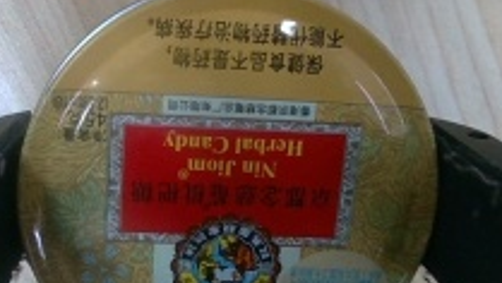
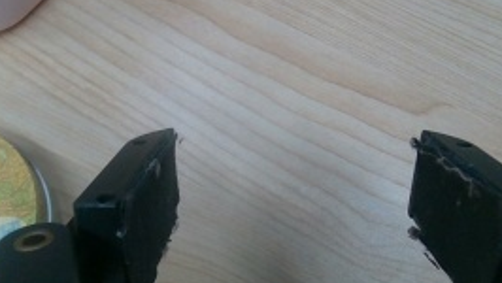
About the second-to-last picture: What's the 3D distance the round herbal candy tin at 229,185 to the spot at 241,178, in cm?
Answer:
0.2 cm.
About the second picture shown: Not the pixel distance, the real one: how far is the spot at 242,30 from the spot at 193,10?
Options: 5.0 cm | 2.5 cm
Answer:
2.5 cm
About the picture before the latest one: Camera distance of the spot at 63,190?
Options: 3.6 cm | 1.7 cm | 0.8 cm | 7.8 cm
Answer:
7.8 cm
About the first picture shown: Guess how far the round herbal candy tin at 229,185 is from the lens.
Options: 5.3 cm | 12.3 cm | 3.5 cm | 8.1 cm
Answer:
8.1 cm
